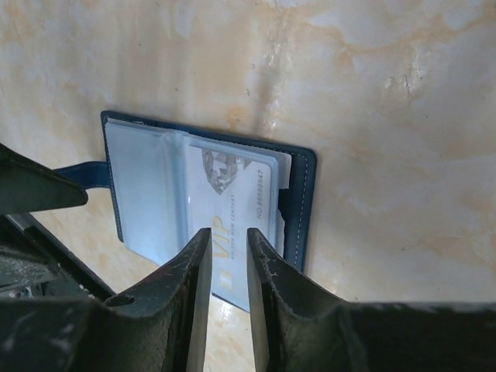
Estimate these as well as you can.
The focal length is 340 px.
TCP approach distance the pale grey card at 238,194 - 2.6 cm
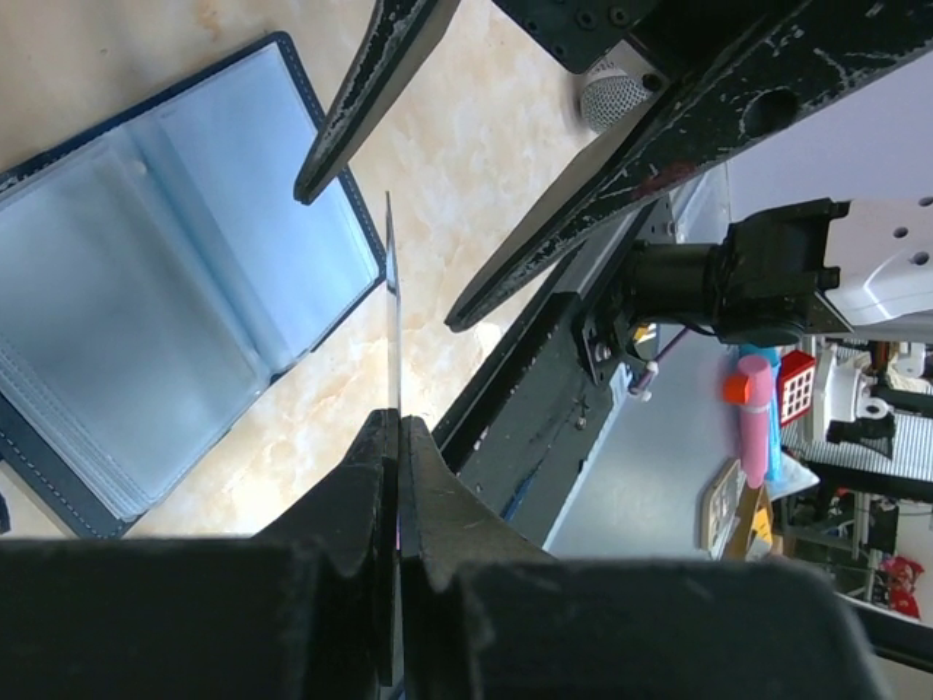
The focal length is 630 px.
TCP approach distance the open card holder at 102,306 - 4.4 cm
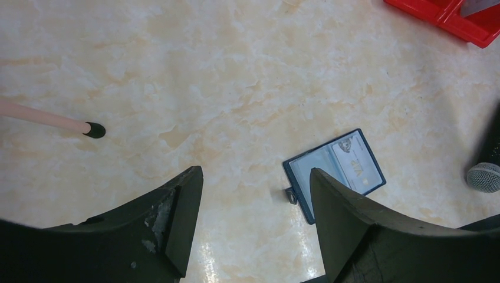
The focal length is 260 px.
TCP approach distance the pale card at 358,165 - 15.6 cm
